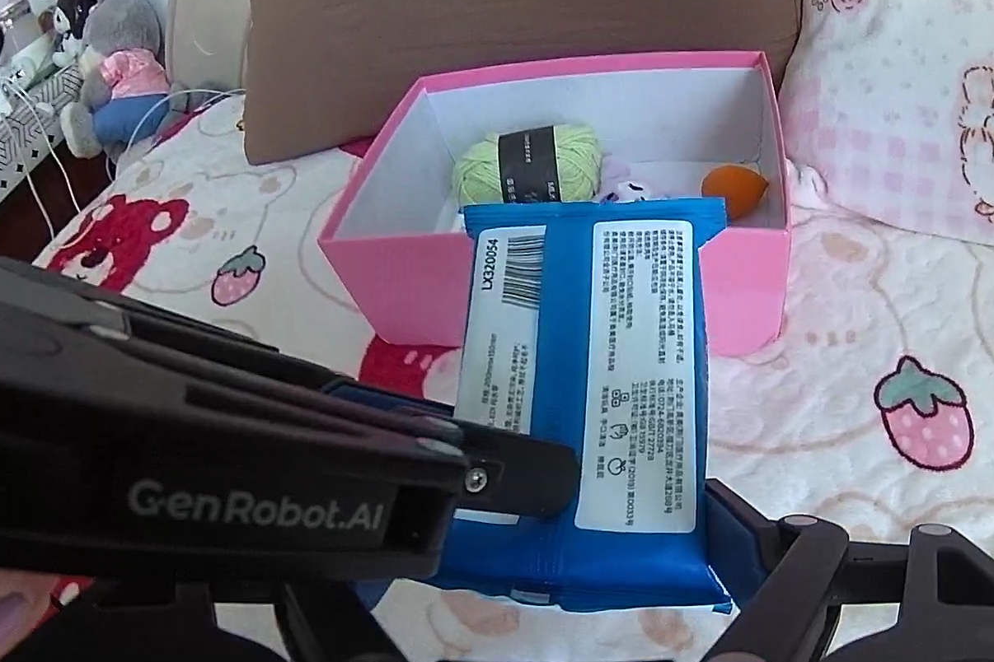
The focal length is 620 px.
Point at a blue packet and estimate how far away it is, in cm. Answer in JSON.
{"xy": [561, 273], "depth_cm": 16.2}
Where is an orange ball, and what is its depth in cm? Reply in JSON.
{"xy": [740, 184], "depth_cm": 43.0}
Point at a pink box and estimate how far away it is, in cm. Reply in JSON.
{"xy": [672, 114], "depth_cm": 46.0}
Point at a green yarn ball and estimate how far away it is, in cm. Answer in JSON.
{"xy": [575, 143], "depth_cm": 43.8}
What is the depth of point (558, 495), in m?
0.135
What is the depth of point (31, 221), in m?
0.892
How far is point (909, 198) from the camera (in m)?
0.396
